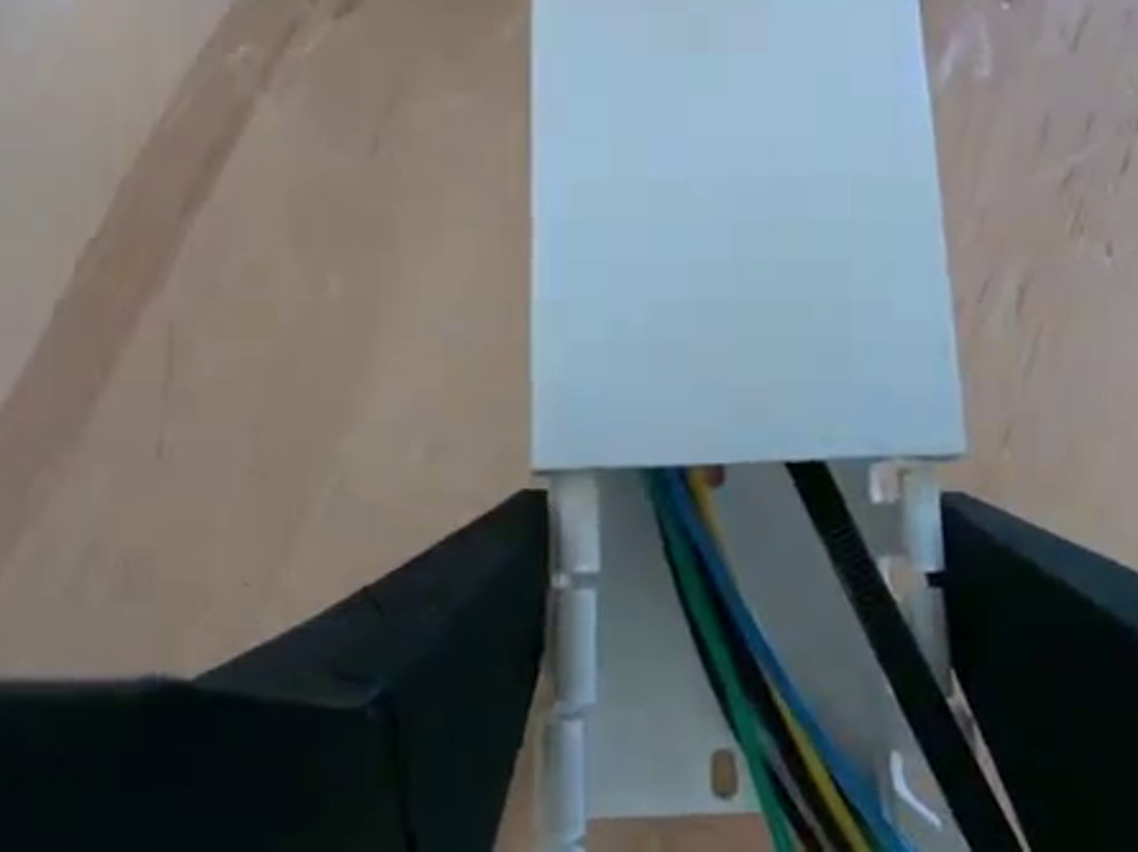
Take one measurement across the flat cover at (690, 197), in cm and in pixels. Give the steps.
Actual size ~ 4.9 cm
Opposite edges: (533, 201), (939, 193)
Size in the image = sqrt((939 - 533)**2 + (201 - 193)**2) = 406 px
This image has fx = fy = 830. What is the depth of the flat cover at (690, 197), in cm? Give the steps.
Distance = focal length * actual size / size in the image = 830 * 4.9 / 406 = 10.0 cm
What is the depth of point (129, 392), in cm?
14.3
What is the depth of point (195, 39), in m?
0.158
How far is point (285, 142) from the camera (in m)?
0.154
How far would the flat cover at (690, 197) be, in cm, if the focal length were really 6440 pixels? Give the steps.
Distance = focal length * actual size / size in the image = 6440 * 4.9 / 406 = 77.7 cm
